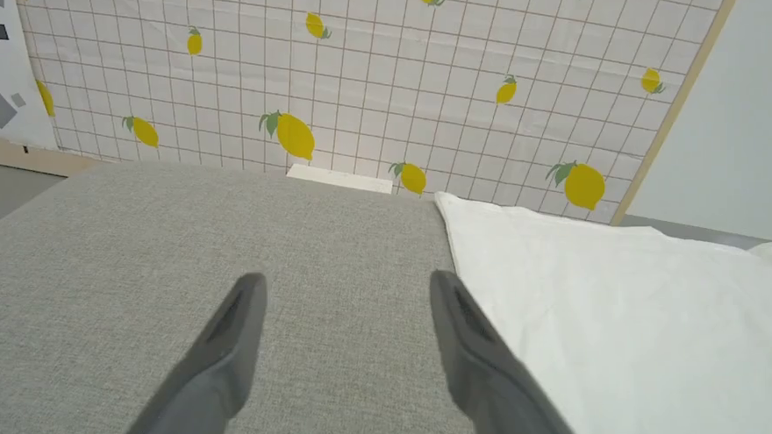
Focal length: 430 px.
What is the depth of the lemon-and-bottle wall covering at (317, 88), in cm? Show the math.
Real span ~ 127.6 cm
Opposite edges: (42, 88), (680, 88)
Apparent span = 680 - 42 = 638 px
Depth = focal length * real span / apparent span = 430 * 127.6 / 638 = 86.0 cm
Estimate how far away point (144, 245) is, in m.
0.313
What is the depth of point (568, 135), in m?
0.811
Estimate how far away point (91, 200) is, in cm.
36.9
